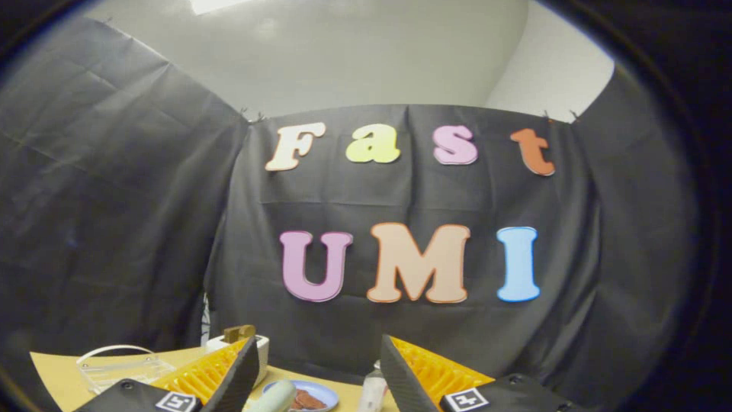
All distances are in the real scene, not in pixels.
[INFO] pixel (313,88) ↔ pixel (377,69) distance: 0.54 metres
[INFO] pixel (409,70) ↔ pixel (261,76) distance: 1.19 metres
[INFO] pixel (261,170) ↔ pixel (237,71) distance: 1.26 metres
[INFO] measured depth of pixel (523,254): 0.75 metres
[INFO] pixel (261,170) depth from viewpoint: 1.07 metres
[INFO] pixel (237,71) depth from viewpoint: 1.51 metres
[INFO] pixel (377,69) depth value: 1.75 metres
